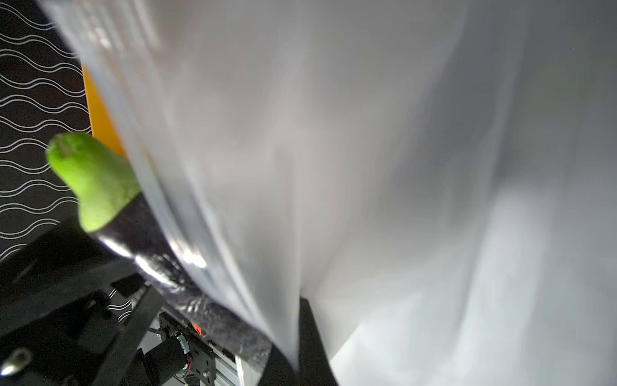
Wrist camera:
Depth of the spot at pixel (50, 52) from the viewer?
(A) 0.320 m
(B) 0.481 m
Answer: B
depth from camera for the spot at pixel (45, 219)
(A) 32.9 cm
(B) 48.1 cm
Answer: B
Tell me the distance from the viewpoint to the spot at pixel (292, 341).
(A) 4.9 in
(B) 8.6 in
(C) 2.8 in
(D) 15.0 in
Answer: C
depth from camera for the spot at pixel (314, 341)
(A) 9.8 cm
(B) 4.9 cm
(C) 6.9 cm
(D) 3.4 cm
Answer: C
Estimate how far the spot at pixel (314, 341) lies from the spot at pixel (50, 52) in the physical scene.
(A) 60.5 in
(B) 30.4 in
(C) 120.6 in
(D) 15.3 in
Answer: B
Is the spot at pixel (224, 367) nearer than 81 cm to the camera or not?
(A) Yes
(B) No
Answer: A
